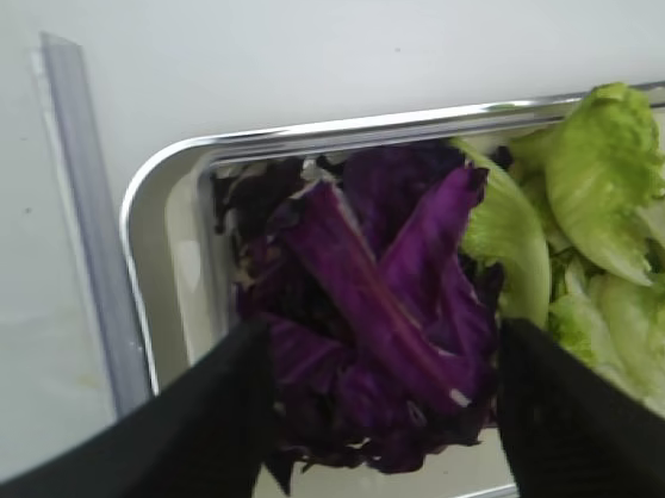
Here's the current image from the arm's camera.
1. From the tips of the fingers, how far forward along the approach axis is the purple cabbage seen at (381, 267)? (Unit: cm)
About 7.9 centimeters.
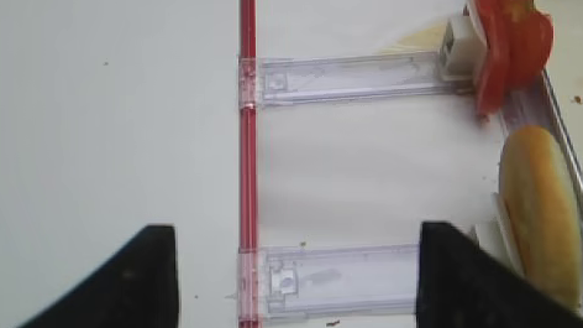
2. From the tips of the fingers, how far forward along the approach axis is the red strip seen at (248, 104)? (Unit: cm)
About 27.2 centimeters.
